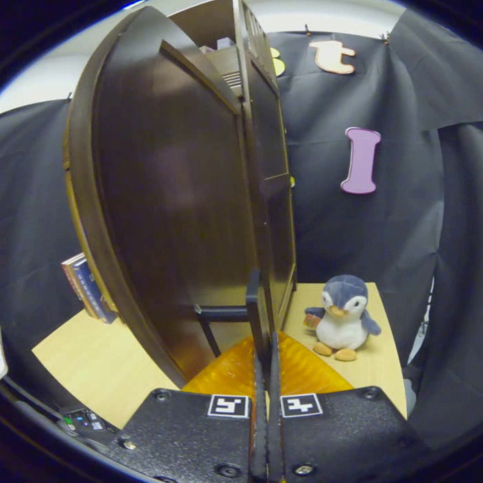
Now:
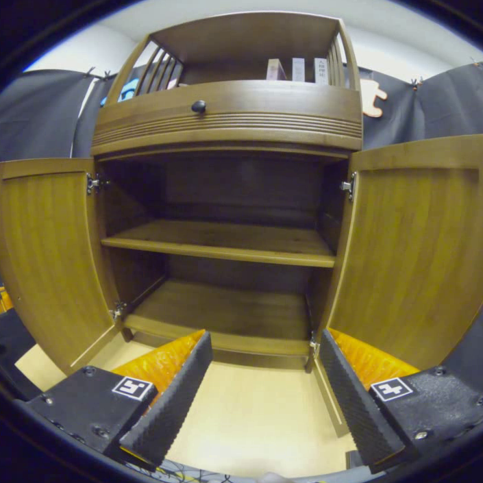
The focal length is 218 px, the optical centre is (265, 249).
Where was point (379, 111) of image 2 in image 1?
[349, 67]
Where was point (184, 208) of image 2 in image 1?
hidden
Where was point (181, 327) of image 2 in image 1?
hidden
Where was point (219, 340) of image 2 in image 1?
hidden
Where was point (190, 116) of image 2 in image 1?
hidden
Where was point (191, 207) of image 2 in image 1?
hidden
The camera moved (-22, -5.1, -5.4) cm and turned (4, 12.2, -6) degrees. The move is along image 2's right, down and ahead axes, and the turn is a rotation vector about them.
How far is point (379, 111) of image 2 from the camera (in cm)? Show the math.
Same point in image 1: (349, 67)
Lens distortion: too large to triangulate
Estimated depth ~ 70.0 cm
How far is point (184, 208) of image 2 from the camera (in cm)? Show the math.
Same point in image 1: hidden, so can't triangulate
Estimated depth ~ 68.1 cm
